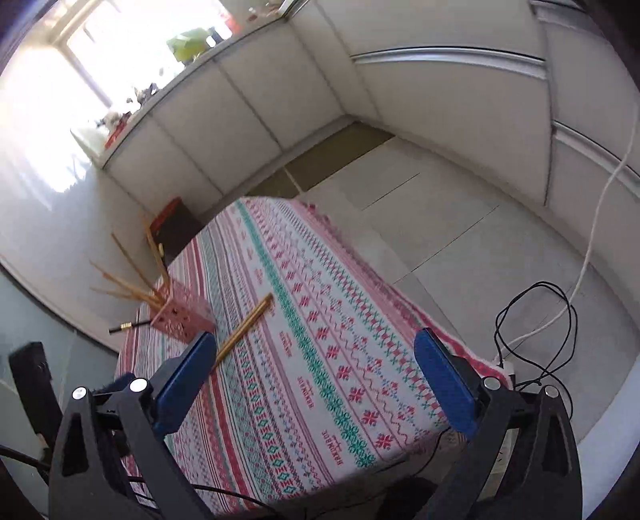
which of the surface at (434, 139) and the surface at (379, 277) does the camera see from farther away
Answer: surface at (434, 139)
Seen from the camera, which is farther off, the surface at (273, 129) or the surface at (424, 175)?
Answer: surface at (273, 129)
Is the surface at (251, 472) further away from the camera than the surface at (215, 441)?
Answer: no
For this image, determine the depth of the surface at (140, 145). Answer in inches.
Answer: 35.3
